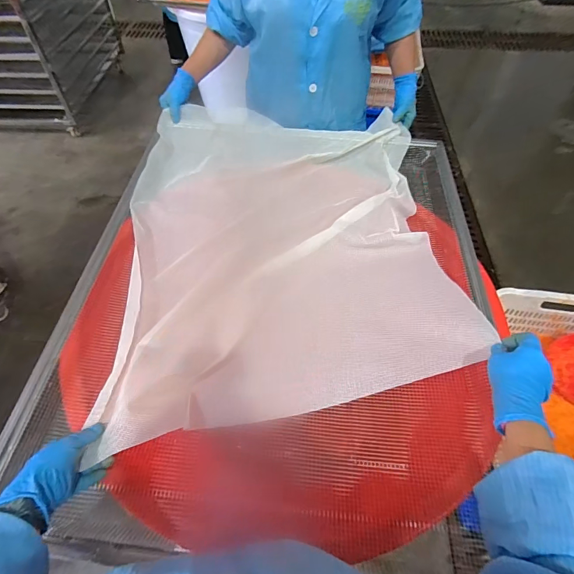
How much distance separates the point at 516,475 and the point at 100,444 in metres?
0.526

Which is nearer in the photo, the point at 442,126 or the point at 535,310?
the point at 535,310

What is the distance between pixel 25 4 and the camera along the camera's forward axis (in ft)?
6.530

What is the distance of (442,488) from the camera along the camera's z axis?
0.573 metres

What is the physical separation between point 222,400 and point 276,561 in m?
0.380

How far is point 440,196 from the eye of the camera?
3.039 ft

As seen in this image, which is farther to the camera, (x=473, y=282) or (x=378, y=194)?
(x=378, y=194)

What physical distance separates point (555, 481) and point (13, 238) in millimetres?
2272

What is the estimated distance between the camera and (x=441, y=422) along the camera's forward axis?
0.644 meters

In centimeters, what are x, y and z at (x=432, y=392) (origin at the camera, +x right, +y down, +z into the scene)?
(26.0, 18.8, 67.3)

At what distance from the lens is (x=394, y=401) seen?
658 mm

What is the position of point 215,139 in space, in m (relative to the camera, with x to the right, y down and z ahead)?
(-0.209, -0.428, 1.052)

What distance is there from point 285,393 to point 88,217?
1.926m

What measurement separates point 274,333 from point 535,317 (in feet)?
2.777

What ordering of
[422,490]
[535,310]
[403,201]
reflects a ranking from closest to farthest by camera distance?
[422,490] → [403,201] → [535,310]

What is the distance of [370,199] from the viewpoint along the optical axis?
926 millimetres

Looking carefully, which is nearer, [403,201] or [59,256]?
[403,201]

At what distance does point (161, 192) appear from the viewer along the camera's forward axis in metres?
0.923

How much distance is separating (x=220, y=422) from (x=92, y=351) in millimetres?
286

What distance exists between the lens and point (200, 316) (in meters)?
0.725

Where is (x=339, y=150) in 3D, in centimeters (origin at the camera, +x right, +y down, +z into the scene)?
(14.4, -37.9, 101.4)

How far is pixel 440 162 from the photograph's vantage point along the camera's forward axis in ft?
3.259

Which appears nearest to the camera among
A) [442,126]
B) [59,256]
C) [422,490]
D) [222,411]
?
[422,490]
